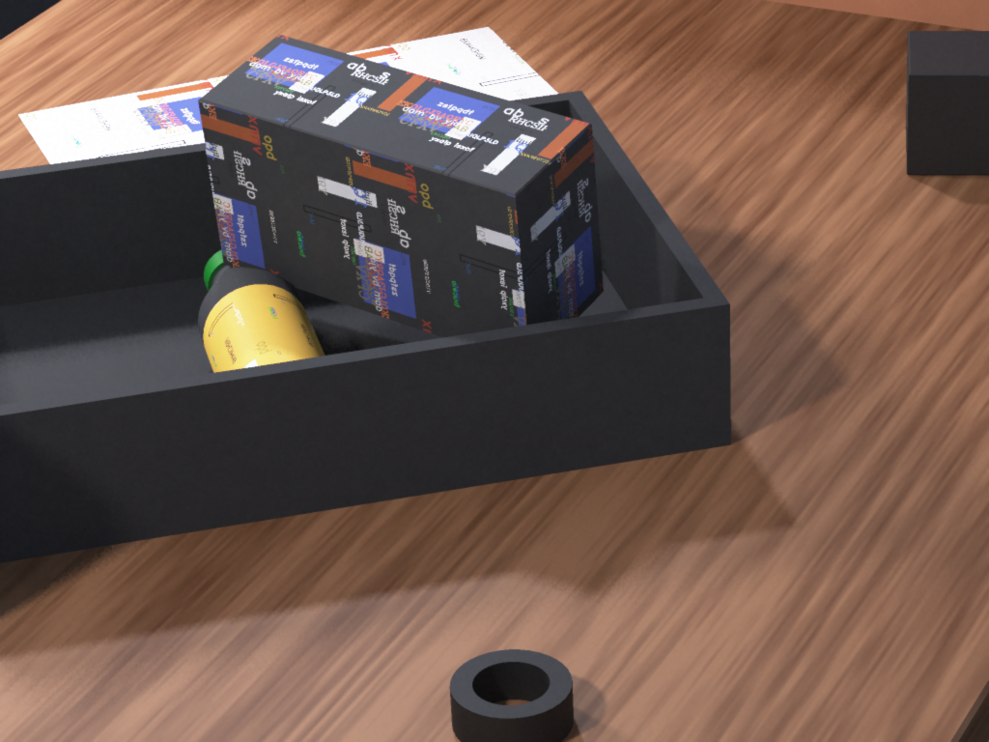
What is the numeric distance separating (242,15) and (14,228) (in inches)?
15.91

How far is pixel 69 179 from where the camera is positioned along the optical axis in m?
1.658

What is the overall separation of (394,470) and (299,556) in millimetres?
66

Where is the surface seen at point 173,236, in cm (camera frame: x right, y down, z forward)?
(-16.7, -7.0, 168.7)

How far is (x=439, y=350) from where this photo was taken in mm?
1468

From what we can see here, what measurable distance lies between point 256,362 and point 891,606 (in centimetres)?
32.1

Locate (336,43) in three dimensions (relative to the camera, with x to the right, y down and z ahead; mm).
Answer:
(-97, -200, 1982)

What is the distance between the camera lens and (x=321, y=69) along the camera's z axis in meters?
1.576

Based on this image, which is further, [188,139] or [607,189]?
[188,139]

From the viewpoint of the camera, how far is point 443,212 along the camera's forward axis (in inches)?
59.44

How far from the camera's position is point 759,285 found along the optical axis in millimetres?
1673

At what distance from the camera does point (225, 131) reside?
1.565 metres

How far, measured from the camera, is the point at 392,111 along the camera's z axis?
1541mm

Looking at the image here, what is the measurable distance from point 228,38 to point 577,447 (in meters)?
0.581

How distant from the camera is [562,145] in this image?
150.6cm

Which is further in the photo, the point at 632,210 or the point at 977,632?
the point at 632,210

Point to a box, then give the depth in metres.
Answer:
(402,191), 1.518 metres

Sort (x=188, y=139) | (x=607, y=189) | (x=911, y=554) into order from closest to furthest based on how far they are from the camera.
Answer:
(x=911, y=554) < (x=607, y=189) < (x=188, y=139)
